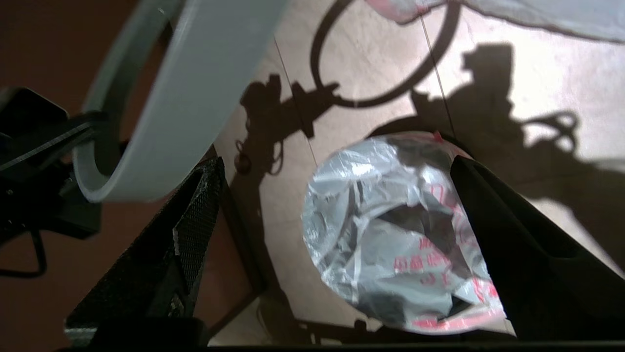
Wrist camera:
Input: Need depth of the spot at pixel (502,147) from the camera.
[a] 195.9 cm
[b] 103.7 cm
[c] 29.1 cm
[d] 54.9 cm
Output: [d] 54.9 cm
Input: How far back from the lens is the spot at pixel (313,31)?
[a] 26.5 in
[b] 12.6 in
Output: [a] 26.5 in
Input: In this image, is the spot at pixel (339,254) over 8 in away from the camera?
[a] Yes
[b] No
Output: [a] Yes
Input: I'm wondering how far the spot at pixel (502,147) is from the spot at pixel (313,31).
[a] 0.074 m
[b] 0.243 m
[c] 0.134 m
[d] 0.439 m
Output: [d] 0.439 m
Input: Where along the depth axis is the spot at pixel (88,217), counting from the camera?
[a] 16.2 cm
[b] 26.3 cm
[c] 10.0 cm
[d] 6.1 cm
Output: [b] 26.3 cm
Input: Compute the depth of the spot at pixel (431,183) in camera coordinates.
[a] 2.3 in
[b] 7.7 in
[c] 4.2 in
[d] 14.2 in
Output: [d] 14.2 in
